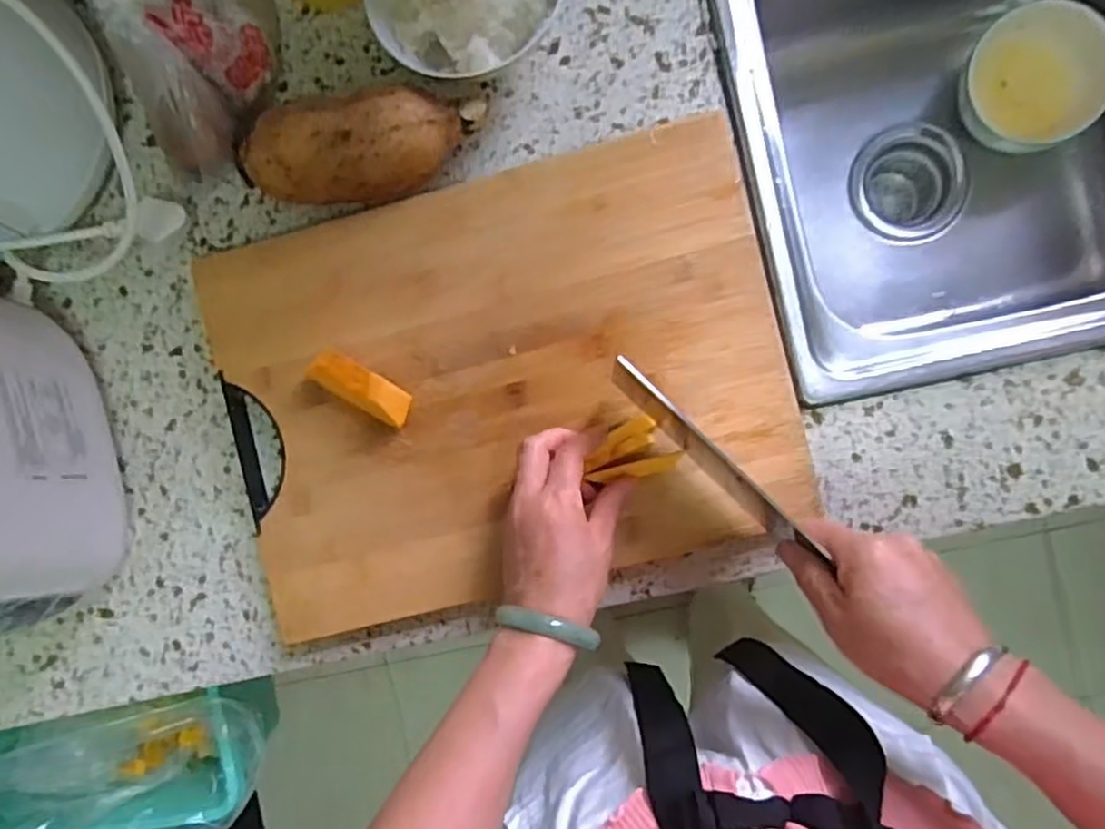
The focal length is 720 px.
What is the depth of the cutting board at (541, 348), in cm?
51.1
